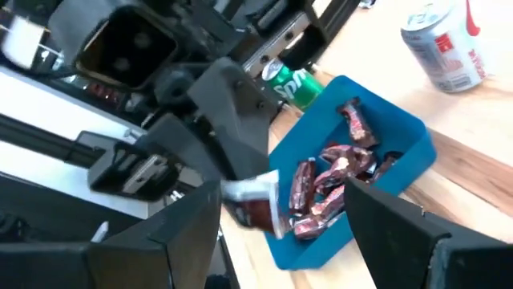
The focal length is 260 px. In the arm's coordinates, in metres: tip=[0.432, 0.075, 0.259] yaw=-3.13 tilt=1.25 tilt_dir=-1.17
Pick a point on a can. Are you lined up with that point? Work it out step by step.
Can: pixel (438, 31)
Spot straight below the gripper: (488, 286)
Gap right in the image ~ 0.088 m, ignoring height (the point only appears left of the landing spot because of the viewpoint)
Gap up in the image ~ 0.199 m
Image right, in the arm's axes = (cos(yaw), sin(yaw)) = (cos(-3.13), sin(-3.13)) = (-1.000, -0.012)
Image up, in the arm's axes = (-sin(yaw), cos(yaw)) = (0.012, -1.000)
Move = gap right * image right + gap up * image up = 0.088 * (-1.000, -0.012) + 0.199 * (0.012, -1.000) = (-0.086, -0.200) m
Target = tip + move = (0.432, 0.075) + (-0.086, -0.200) = (0.346, -0.125) m
Length of the move = sqrt((-0.086)**2 + (-0.200)**2) = 0.218 m
Lined up (within 0.02 m)? 0.218 >= 0.02, so no
